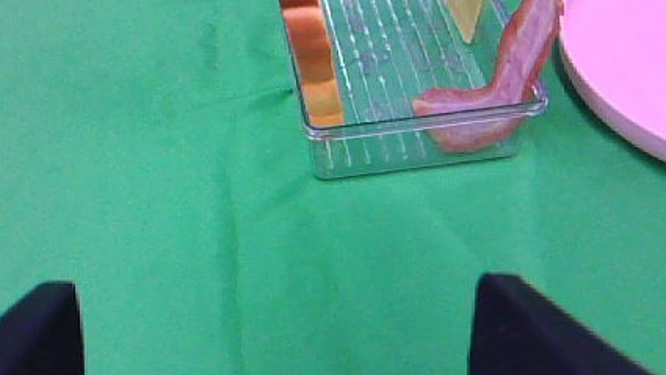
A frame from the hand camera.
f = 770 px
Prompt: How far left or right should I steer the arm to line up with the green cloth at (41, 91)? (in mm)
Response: Probably 145 mm to the left.

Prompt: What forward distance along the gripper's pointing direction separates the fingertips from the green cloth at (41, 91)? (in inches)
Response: About 14.9 in.

